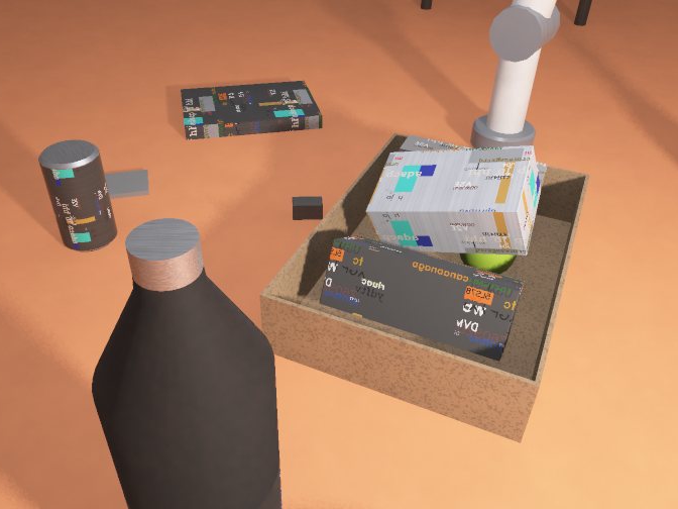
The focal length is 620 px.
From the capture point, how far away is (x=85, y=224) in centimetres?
72.5

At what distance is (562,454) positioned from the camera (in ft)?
1.784

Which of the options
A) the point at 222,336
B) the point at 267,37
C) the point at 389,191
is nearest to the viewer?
the point at 222,336

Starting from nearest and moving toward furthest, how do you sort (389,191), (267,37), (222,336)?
(222,336)
(389,191)
(267,37)

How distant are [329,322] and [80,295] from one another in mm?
307

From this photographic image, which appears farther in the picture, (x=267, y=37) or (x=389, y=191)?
(x=267, y=37)

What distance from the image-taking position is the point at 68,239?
73.9 centimetres

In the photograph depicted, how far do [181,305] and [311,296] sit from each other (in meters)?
0.438

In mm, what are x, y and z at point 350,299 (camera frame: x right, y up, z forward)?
(12, -45, 620)

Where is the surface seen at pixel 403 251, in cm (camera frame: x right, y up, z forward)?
(6.6, 0.3, 64.2)

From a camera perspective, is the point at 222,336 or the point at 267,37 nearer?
the point at 222,336

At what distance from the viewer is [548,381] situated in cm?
61.1

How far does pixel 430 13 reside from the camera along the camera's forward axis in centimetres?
157.3

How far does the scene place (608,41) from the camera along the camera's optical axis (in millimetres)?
1430

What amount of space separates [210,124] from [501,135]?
1.501 feet

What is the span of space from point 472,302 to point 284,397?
7.80 inches

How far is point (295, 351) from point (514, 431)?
0.215 metres

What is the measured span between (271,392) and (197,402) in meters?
0.044

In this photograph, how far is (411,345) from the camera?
541 millimetres

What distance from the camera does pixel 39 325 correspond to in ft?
2.128

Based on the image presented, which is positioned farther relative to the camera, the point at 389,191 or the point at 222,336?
the point at 389,191

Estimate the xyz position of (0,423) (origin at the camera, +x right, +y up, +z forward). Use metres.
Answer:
(-0.304, -0.152, 0.549)

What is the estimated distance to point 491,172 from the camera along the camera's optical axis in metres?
0.651
